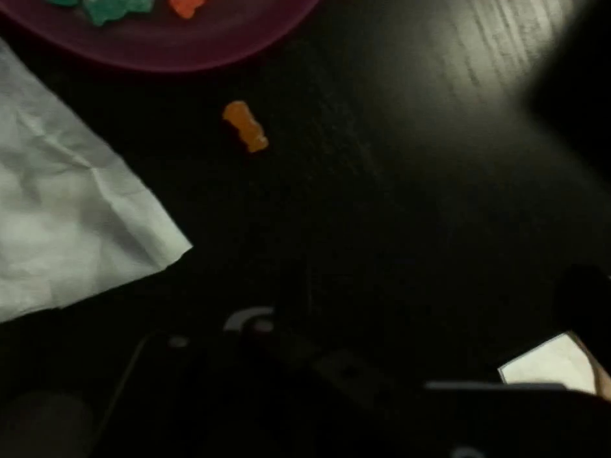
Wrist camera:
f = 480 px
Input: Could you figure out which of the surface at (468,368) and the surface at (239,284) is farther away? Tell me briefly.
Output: It's the surface at (468,368).
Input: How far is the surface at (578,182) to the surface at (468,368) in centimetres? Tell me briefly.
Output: Somewhere around 16.5 centimetres.
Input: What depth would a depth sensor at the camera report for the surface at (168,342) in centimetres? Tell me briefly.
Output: I'd say 10.8 centimetres.
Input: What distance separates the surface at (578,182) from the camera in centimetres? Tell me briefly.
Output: Its depth is about 30.4 centimetres.
